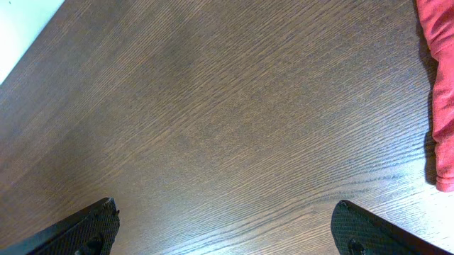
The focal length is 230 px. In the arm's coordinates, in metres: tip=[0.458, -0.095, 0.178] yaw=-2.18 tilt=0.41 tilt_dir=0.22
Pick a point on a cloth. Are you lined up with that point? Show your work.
Cloth: pixel (440, 23)
Where the gripper would land: (273, 133)
Gap right in the picture ≈ 0.140 m
Gap up in the picture ≈ 0.109 m
Picture right, in the arm's axes = (cos(yaw), sin(yaw)) = (cos(-2.18), sin(-2.18)) = (-0.572, -0.820)
Picture up, in the arm's axes = (-sin(yaw), cos(yaw)) = (0.820, -0.572)
Move = gap right · picture right + gap up · picture up = 0.140 · (-0.572, -0.820) + 0.109 · (0.820, -0.572) = (0.009, -0.177) m
New position = tip + move = (0.458, -0.095) + (0.009, -0.177) = (0.467, -0.272) m
Length of the move = √(0.009² + (-0.177)²) = 0.177 m
Lined up (within 0.02 m)? 0.177 ≥ 0.02, so no
